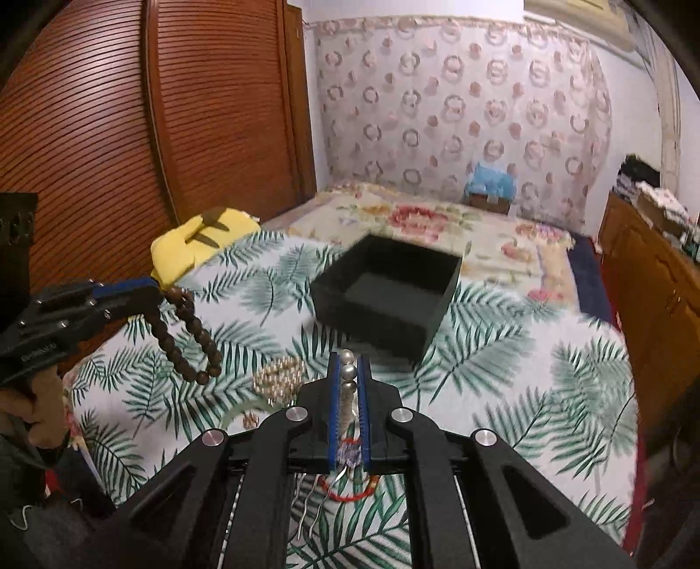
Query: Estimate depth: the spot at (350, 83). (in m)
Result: about 1.649 m
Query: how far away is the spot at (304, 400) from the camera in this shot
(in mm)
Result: about 89 mm
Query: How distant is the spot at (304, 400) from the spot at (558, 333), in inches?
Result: about 12.5 in
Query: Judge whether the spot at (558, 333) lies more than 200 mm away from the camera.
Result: yep
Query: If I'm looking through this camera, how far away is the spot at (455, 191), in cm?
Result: about 186.2 cm
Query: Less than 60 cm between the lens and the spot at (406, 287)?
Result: yep
